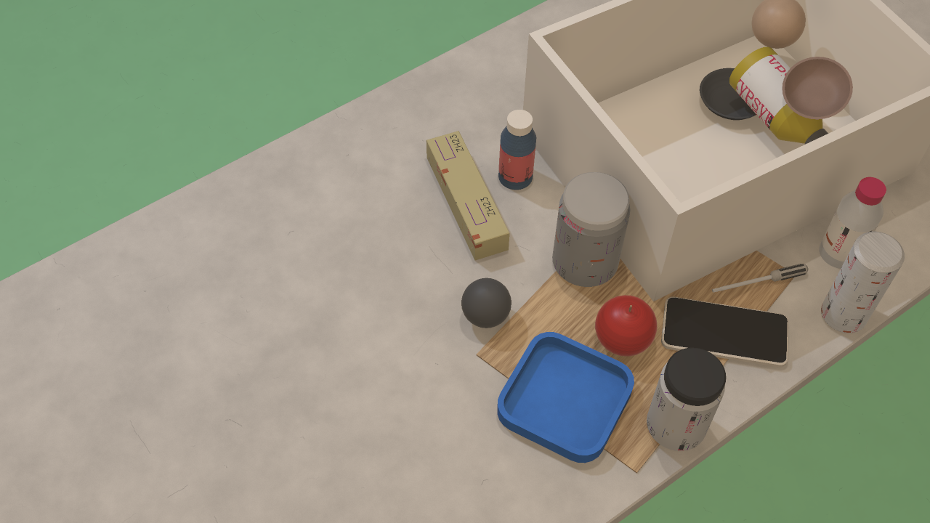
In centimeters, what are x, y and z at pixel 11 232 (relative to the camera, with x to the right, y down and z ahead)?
(-89.0, -5.6, 216.1)

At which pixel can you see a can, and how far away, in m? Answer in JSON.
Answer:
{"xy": [862, 281], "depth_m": 1.177}

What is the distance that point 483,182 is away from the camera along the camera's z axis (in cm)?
133.5

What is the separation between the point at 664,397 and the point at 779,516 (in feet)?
2.828

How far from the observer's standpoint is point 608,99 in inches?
57.24

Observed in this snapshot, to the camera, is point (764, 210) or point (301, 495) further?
point (764, 210)

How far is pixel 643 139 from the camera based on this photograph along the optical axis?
1.416 meters

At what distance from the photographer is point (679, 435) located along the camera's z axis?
114.1 cm

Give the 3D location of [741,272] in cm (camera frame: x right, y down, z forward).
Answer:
(32.8, 1.3, 130.6)

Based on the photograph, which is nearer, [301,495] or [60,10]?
[301,495]

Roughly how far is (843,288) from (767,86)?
0.292 metres

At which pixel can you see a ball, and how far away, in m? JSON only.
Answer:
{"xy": [486, 303], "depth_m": 1.217}

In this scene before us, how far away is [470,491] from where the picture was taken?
3.781 ft

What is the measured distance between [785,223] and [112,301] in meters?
0.795

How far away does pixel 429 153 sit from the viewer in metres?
1.381

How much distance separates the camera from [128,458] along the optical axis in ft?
3.837

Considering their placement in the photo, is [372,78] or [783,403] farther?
[372,78]

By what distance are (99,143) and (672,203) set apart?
1.512 m

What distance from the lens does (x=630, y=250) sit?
4.204 ft
